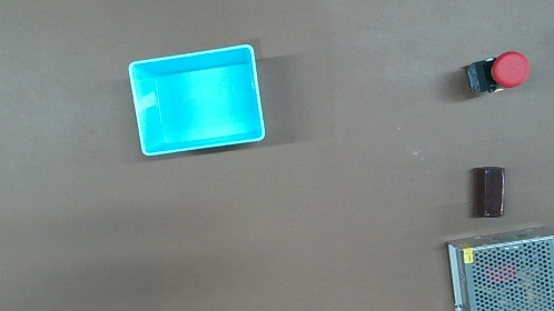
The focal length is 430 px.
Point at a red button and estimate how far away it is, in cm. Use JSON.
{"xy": [510, 69], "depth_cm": 46.0}
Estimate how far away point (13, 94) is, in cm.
57.2
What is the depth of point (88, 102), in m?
0.57
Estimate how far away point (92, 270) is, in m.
0.59
